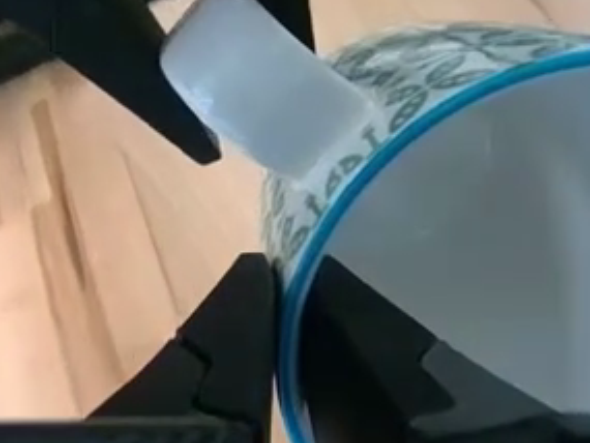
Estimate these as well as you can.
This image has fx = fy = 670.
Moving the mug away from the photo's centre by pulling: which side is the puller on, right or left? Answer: right
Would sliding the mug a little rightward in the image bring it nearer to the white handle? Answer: no
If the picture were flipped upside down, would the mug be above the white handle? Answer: yes
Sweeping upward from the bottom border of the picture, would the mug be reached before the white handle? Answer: yes
